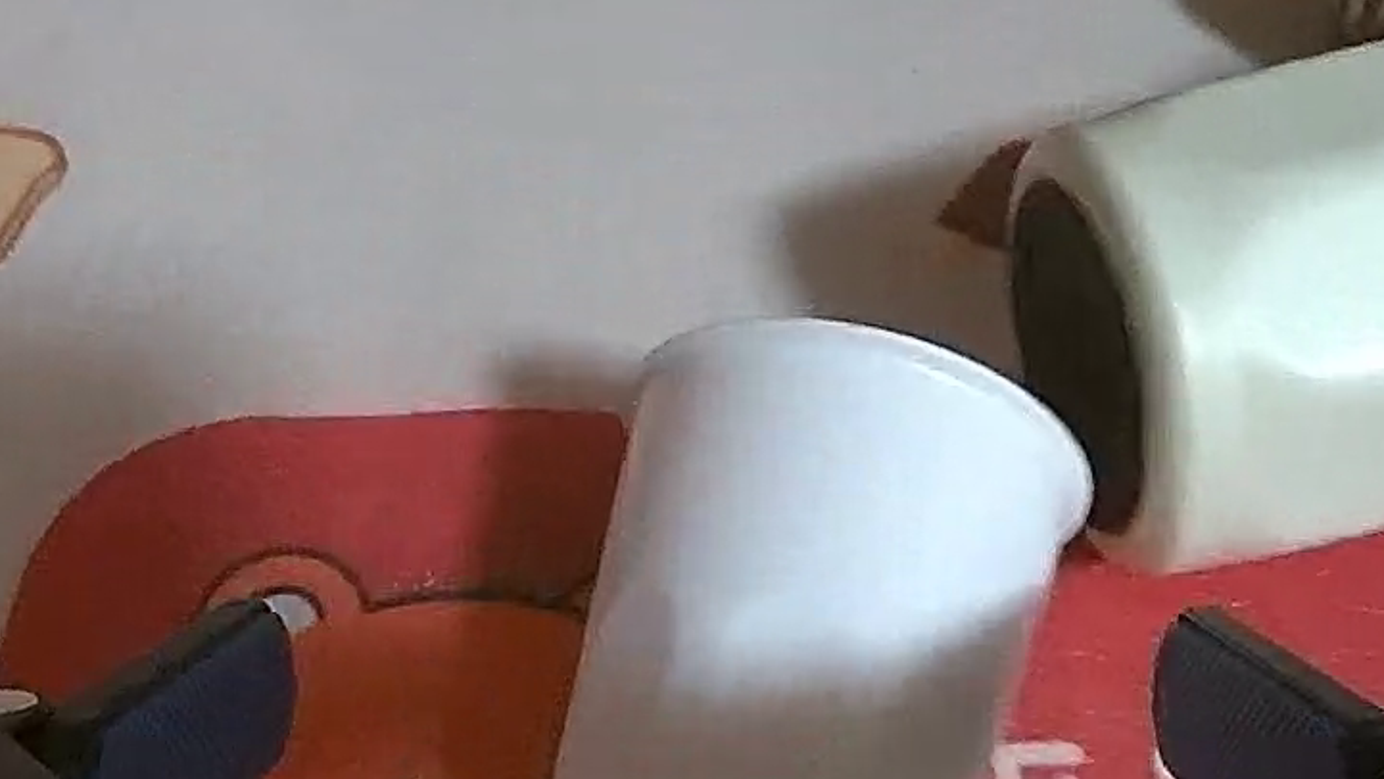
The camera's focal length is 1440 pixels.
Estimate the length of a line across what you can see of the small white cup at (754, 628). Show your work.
True size ≈ 5.0 cm
Endpoints: (593, 588), (1014, 693)
Size in pixels = √((1014 − 593)² + (693 − 588)²) = 434 px
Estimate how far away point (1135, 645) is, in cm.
20.6
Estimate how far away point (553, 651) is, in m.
0.21
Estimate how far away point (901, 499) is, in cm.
15.7
